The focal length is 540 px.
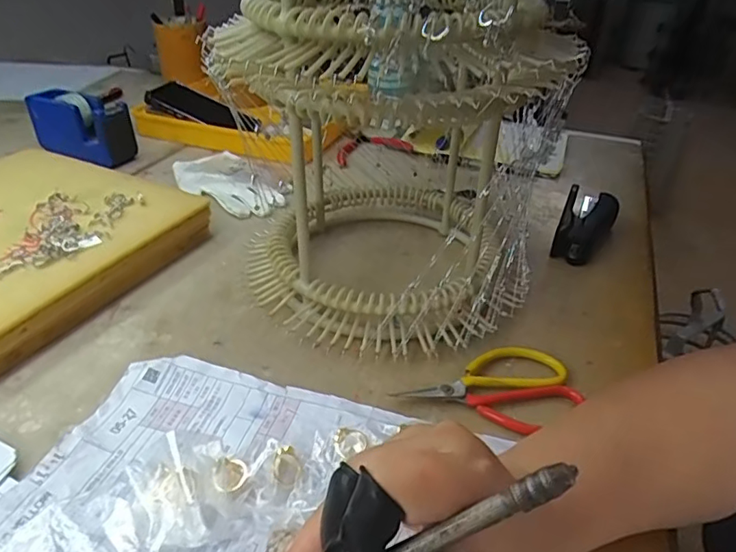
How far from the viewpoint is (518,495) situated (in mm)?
173

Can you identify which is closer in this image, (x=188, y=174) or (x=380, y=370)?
(x=380, y=370)

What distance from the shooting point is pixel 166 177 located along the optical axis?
2.207ft

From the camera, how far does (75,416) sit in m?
0.357

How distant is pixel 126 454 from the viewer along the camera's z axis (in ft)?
1.077

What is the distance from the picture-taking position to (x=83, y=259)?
1.435 feet

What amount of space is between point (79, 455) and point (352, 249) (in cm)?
29.5

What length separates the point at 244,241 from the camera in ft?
1.723

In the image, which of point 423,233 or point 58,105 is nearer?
point 423,233

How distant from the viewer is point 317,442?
33.0 centimetres

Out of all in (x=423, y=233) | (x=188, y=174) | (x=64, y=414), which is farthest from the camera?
(x=188, y=174)

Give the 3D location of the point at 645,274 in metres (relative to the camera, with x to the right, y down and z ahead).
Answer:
(0.266, -0.002, 0.518)

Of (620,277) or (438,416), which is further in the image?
(620,277)

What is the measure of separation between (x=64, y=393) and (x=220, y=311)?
12.5 centimetres

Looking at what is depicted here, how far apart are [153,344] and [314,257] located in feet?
0.545

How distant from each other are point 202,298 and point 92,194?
168mm

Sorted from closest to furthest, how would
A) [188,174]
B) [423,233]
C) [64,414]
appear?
[64,414] → [423,233] → [188,174]

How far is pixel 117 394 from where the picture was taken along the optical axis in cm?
36.5

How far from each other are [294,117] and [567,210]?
321 millimetres

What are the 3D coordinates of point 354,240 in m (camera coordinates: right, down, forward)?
(-0.013, -0.036, 0.546)

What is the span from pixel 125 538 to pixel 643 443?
0.258m

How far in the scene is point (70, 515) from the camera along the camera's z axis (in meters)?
0.270

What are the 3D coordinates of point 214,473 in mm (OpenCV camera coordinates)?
(-85, 109, 299)
